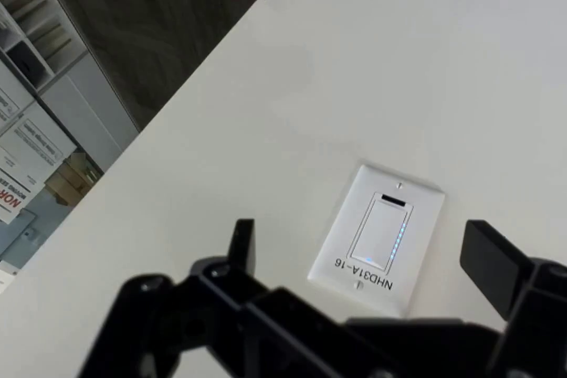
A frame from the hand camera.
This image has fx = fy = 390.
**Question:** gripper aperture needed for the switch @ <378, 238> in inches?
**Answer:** 1.3 in

